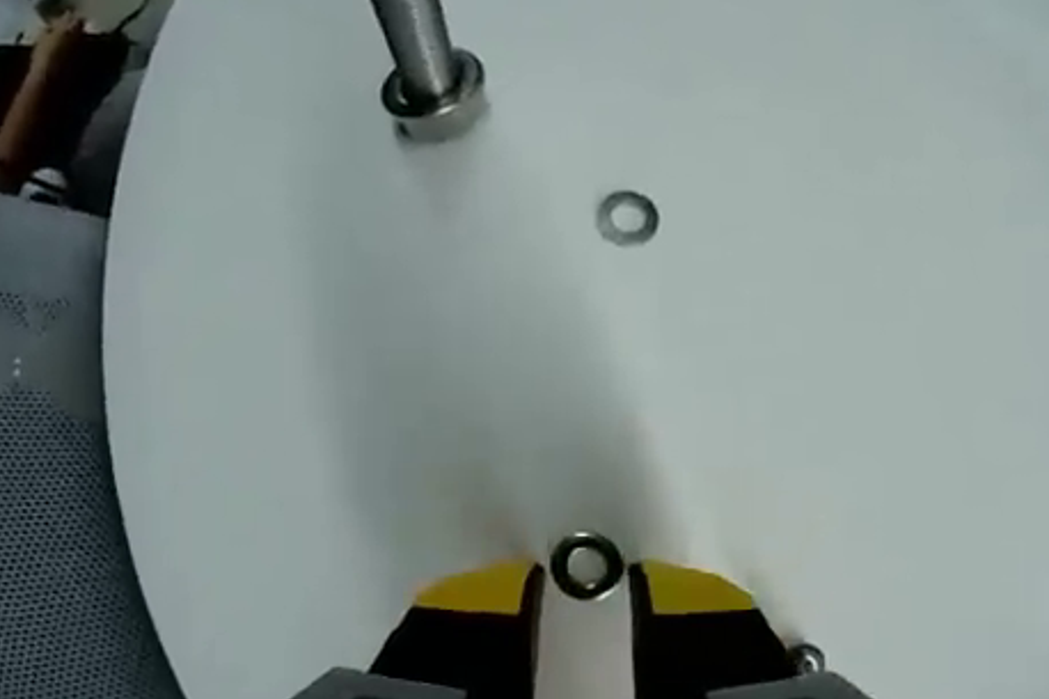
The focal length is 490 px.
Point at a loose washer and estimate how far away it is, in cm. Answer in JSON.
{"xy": [626, 221], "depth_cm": 14.7}
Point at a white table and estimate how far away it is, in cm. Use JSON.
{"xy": [898, 262], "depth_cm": 14.3}
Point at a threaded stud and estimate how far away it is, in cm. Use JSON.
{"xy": [415, 35], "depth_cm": 11.7}
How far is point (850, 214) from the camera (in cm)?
14.8
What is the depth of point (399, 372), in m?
0.137
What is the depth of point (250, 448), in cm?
13.1
